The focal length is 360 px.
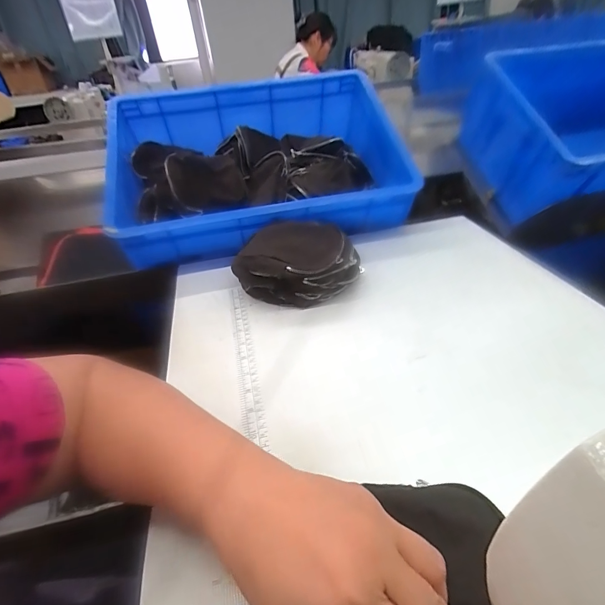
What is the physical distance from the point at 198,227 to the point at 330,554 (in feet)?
1.624

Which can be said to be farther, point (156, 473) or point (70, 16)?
point (70, 16)

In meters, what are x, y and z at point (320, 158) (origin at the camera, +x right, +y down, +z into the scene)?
(0.035, -0.277, 0.688)

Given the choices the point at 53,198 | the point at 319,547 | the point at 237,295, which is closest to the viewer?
the point at 319,547

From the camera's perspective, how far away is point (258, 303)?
19.57 inches

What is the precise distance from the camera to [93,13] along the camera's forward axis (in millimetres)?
1294

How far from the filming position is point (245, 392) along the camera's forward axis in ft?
1.225

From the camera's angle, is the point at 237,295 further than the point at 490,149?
No

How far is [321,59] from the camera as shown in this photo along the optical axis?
2.200 meters

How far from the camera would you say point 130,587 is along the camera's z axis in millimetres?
371

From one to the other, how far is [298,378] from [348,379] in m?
0.066

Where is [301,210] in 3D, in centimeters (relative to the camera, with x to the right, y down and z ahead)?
(-0.2, -15.0, 58.4)

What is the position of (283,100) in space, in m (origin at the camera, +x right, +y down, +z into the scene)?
(-0.040, -0.430, 0.760)

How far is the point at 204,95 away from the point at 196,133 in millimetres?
123

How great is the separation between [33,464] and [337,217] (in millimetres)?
513

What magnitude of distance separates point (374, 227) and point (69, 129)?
3.749ft

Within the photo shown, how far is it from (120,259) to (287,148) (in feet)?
1.490

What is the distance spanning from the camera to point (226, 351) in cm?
42.5

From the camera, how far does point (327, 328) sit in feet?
1.488

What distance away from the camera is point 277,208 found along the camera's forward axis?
56.6 centimetres

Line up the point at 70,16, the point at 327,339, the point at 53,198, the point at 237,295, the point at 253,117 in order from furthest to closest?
the point at 70,16, the point at 53,198, the point at 253,117, the point at 237,295, the point at 327,339

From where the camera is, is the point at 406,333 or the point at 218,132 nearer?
the point at 406,333

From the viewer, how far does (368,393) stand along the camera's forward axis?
46.5 cm
